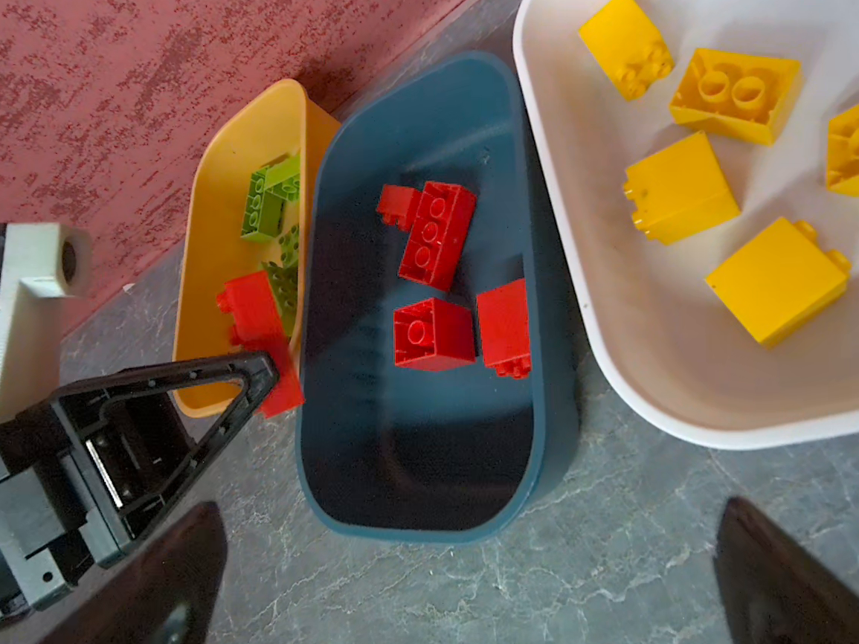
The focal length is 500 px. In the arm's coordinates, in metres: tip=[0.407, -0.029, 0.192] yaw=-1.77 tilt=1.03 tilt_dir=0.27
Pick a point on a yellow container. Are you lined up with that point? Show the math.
Yellow container: pixel (280, 126)
Spot straight below the gripper: (695, 499)
Error right in the image ~ -0.296 m
Error up in the image ~ 0.290 m
Image right, in the arm's axes = (cos(yaw), sin(yaw)) = (cos(-1.77), sin(-1.77)) = (-0.198, -0.980)
Image up, in the arm's axes = (-sin(yaw), cos(yaw)) = (0.980, -0.198)
Move = error right * image right + error up * image up = -0.296 * (-0.198, -0.980) + 0.290 * (0.980, -0.198) = (0.343, 0.233) m
New position = tip + move = (0.407, -0.029) + (0.343, 0.233) = (0.750, 0.204) m
Length of the move = sqrt(0.343**2 + 0.233**2) = 0.415 m
Lined up (within 0.02 m)? 0.415 >= 0.02, so no
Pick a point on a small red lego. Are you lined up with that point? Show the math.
Small red lego: pixel (433, 337)
Spot straight below the gripper: (695, 499)
Error right in the image ~ -0.118 m
Error up in the image ~ 0.079 m
Image right, in the arm's axes = (cos(yaw), sin(yaw)) = (cos(-1.77), sin(-1.77)) = (-0.198, -0.980)
Image up, in the arm's axes = (-sin(yaw), cos(yaw)) = (0.980, -0.198)
Move = error right * image right + error up * image up = -0.118 * (-0.198, -0.980) + 0.079 * (0.980, -0.198) = (0.101, 0.100) m
New position = tip + move = (0.407, -0.029) + (0.101, 0.100) = (0.508, 0.071) m
Length of the move = sqrt(0.101**2 + 0.100**2) = 0.142 m
Lined up (within 0.02 m)? 0.142 >= 0.02, so no
